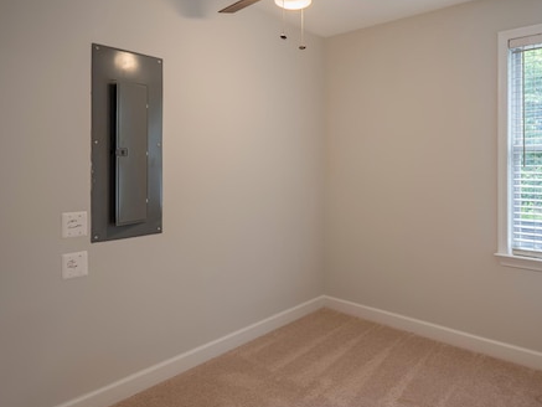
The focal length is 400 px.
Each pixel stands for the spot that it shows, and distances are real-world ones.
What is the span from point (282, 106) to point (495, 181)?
1.72 m

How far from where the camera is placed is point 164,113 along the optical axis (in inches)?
98.6

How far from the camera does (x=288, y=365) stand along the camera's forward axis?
9.02ft

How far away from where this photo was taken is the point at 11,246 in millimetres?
2046

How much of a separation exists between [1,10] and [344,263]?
116 inches

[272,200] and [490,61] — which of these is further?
[272,200]

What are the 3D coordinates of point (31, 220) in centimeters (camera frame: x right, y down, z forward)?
(-115, 7, 209)

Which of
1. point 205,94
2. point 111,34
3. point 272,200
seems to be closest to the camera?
point 111,34

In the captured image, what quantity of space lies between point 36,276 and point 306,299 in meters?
2.15

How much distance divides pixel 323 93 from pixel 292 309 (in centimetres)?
194

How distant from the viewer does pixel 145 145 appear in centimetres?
242

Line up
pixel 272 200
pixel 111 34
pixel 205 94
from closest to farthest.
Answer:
pixel 111 34, pixel 205 94, pixel 272 200

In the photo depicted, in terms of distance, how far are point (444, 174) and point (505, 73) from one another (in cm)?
81

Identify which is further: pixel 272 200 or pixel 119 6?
pixel 272 200

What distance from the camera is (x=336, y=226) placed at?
365cm

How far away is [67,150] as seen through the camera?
216cm

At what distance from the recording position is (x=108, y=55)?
2.25 m

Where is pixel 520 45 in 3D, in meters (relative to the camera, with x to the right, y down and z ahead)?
(1.65, -1.05, 2.39)

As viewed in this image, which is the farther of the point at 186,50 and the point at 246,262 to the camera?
the point at 246,262

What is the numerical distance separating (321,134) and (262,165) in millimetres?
803

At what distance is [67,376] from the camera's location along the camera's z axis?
2266 millimetres

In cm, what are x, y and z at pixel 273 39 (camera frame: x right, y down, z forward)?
(2, -132, 310)

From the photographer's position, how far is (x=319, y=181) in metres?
3.66
